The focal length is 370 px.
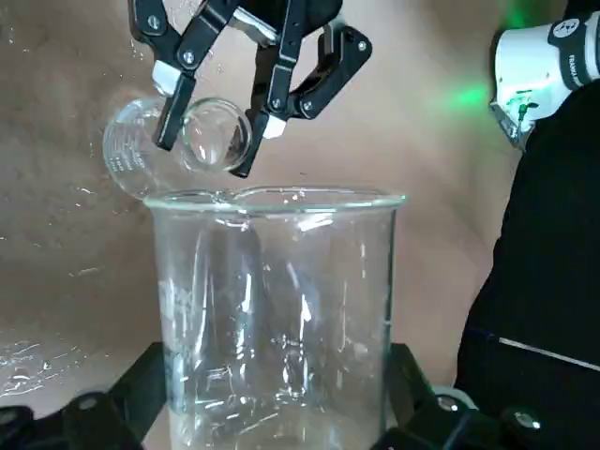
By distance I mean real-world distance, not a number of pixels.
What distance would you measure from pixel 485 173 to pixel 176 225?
2.446 ft

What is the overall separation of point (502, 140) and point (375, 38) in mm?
435

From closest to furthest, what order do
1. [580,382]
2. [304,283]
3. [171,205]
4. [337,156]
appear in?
[171,205]
[304,283]
[337,156]
[580,382]

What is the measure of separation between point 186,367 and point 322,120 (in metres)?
0.374

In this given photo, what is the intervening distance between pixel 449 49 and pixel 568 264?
1.557 feet

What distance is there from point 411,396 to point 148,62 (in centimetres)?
34.1

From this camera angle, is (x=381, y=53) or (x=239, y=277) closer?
(x=239, y=277)

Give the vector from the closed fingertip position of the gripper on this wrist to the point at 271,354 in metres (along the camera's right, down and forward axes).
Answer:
(-0.005, 0.004, 0.004)

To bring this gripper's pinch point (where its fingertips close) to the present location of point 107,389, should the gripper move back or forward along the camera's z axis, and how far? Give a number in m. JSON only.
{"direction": "back", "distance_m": 0.048}

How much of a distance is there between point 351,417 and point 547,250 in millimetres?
756

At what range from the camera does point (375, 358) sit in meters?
0.165

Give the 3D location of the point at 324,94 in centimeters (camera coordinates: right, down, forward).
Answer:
(1.4, -8.0, 21.4)

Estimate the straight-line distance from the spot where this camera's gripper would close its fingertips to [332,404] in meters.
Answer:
0.036

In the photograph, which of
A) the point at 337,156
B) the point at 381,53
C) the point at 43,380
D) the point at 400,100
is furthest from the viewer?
the point at 400,100

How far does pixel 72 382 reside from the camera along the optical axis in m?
0.309

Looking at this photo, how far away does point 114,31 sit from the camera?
30.6 centimetres

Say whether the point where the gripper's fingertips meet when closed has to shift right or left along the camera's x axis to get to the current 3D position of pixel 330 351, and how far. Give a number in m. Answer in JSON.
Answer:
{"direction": "right", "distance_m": 0.021}

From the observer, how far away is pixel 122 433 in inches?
3.05

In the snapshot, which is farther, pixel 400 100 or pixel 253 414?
pixel 400 100

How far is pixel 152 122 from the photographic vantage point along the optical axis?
0.331m

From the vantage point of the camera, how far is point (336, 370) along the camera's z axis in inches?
6.44

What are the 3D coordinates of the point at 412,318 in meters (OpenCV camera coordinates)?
(0.190, 0.150, 0.620)

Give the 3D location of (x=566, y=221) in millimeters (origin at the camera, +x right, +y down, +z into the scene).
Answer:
(541, -17, 736)

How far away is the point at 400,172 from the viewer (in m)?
0.566

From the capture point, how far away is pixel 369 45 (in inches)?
8.66

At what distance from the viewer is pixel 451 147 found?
25.73 inches

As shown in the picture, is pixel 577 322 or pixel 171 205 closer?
pixel 171 205
